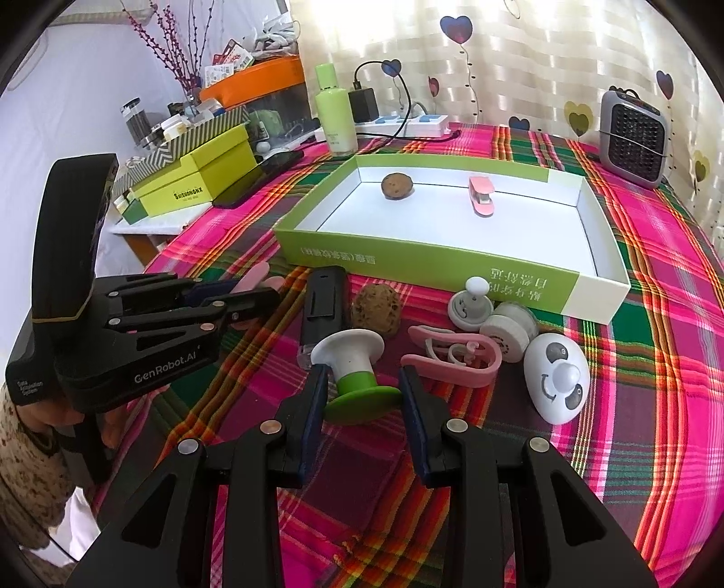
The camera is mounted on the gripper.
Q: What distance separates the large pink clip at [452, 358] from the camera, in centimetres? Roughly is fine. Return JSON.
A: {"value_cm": 13}
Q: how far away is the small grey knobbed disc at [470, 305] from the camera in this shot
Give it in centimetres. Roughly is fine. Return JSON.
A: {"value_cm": 14}
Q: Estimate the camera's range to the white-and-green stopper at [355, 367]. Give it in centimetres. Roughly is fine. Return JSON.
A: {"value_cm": 11}
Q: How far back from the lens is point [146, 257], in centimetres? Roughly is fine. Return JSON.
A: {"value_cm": 84}
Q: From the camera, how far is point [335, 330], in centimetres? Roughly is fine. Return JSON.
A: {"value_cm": 14}
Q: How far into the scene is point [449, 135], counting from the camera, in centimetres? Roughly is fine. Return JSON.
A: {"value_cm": 39}
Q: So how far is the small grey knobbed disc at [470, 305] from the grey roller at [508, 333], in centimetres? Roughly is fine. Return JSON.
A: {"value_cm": 3}
